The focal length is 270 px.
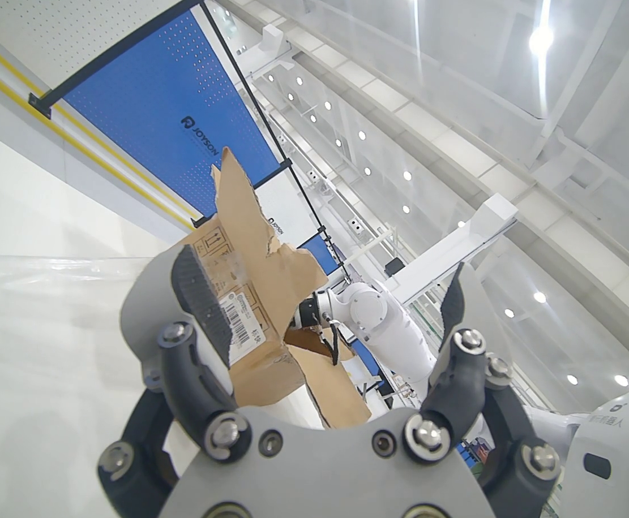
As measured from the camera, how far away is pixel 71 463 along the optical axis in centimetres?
20.7

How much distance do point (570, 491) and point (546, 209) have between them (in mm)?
5512

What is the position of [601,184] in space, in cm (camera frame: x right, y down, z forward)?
(436.6, -113.2, 360.8)

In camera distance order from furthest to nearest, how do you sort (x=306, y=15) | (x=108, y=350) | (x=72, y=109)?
(x=306, y=15) → (x=72, y=109) → (x=108, y=350)

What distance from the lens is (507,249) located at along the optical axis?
5.188 metres

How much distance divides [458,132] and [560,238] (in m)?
2.720

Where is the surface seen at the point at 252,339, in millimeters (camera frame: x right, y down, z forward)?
(-75, 96, 329)

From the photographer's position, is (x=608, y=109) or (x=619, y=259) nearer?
(x=608, y=109)

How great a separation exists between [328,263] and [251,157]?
238.9 cm

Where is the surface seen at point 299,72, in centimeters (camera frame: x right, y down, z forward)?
(-45.3, -532.7, 749.9)

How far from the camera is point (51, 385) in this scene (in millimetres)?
232

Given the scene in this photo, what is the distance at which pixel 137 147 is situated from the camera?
79.00 inches

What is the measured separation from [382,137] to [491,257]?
373.3cm

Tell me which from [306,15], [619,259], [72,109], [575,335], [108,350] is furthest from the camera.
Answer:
[306,15]

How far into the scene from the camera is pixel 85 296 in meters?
0.323

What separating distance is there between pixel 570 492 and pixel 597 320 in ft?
19.926

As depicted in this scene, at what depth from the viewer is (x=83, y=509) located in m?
0.192

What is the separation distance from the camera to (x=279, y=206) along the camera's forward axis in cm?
319.4

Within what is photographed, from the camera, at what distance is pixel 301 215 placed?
349.1 centimetres

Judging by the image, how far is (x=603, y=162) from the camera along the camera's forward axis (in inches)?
134.42

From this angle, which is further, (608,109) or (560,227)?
(560,227)

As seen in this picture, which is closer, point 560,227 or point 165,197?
point 165,197

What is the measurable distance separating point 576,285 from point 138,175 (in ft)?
21.515
